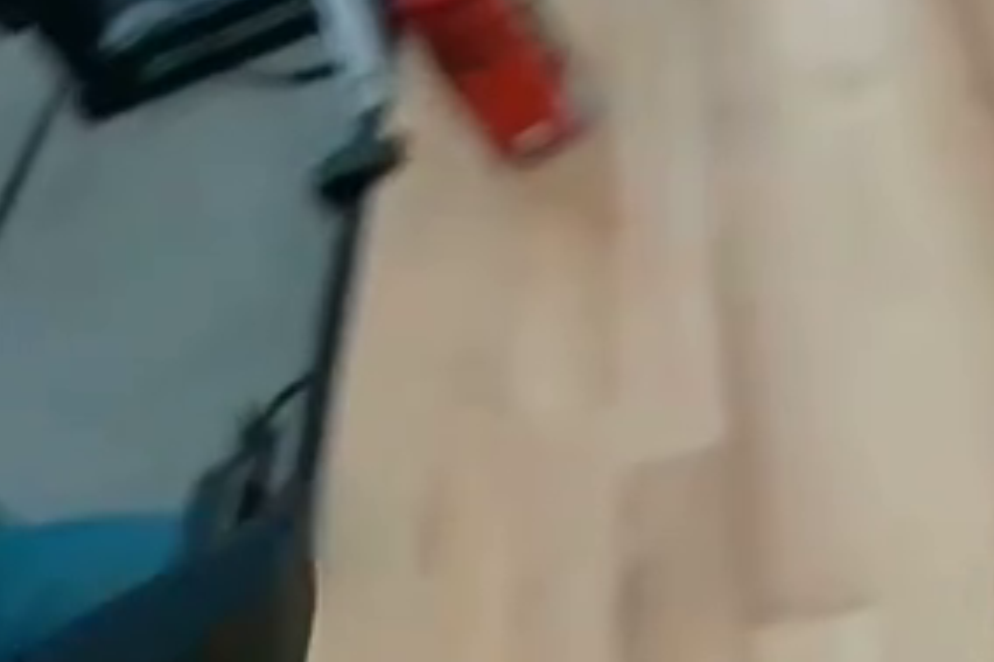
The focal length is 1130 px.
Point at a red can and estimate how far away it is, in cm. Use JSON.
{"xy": [460, 1], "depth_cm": 52.4}
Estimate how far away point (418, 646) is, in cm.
45.3
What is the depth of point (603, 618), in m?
0.424
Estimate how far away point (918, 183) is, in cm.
48.0
